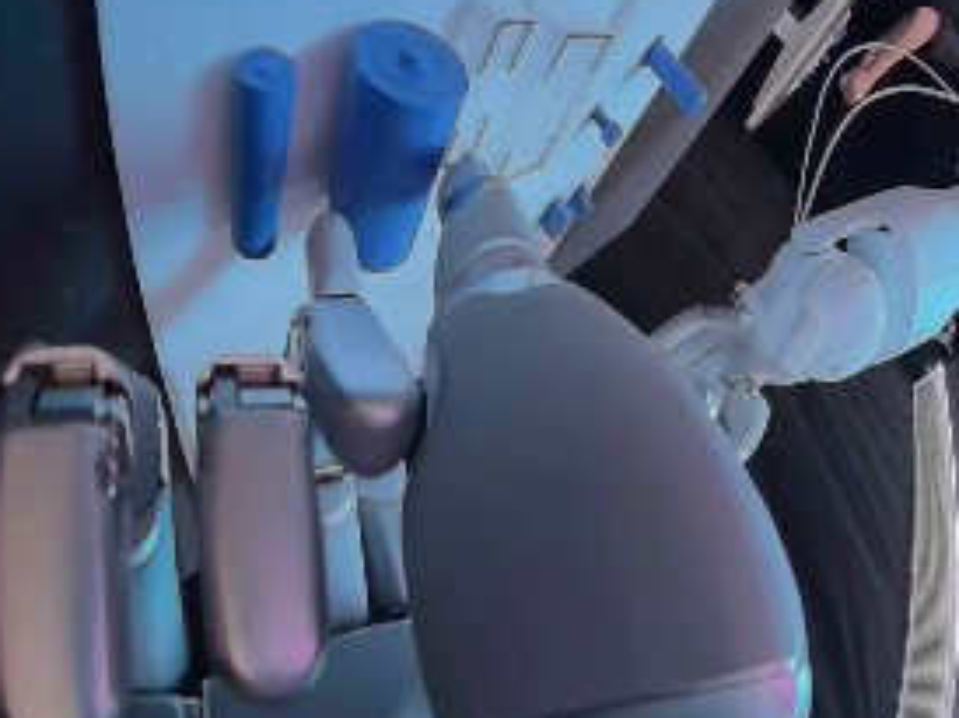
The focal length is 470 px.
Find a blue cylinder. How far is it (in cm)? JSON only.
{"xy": [404, 89], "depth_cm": 11.1}
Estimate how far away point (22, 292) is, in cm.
9.3
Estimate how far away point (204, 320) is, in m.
0.156
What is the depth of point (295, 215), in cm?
15.5
